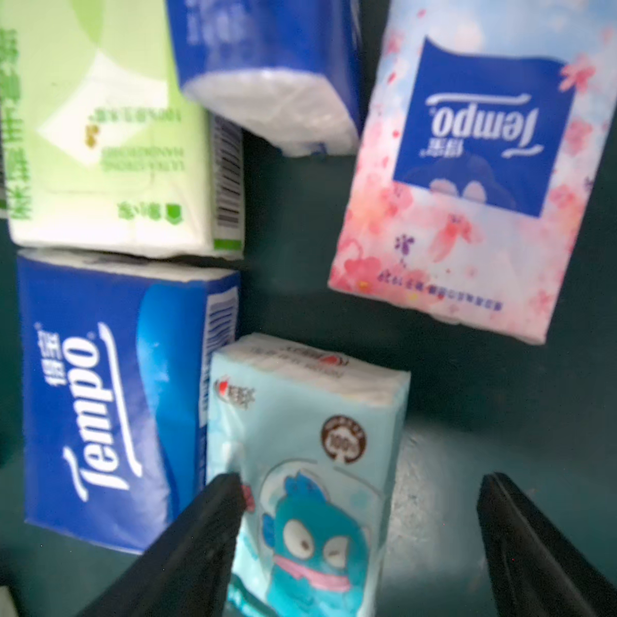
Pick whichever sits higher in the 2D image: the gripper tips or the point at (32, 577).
the gripper tips
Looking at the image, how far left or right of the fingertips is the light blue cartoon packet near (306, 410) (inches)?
left by 0.6in
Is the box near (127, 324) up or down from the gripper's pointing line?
up
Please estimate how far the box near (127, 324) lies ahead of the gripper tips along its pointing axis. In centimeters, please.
1.3cm
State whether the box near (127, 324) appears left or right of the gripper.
left
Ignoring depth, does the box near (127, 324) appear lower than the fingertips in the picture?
no
